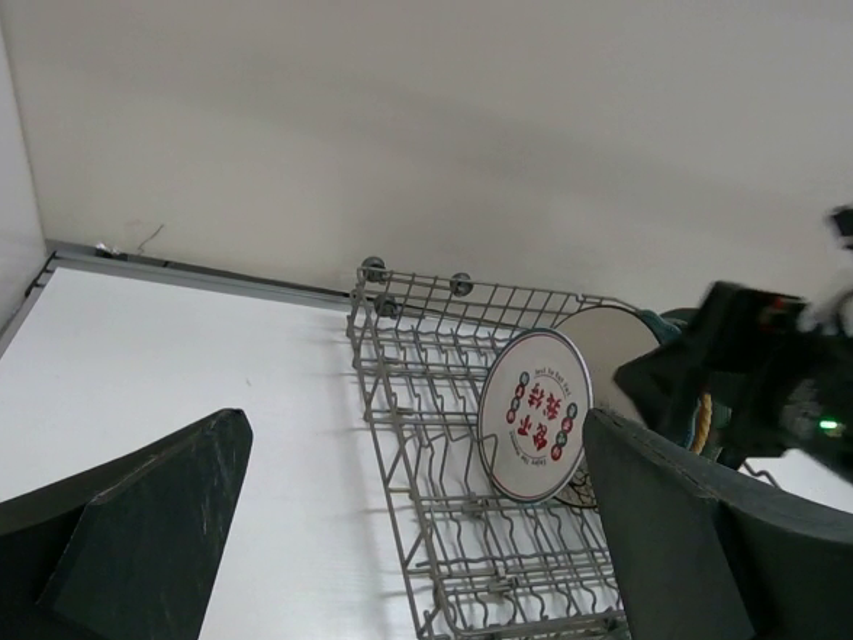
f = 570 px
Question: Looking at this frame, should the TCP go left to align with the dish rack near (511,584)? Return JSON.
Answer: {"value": false}

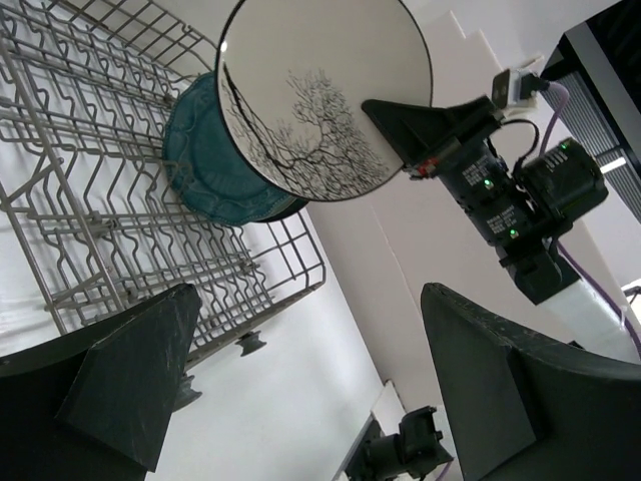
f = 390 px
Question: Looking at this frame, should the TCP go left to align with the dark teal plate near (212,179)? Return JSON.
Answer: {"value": true}

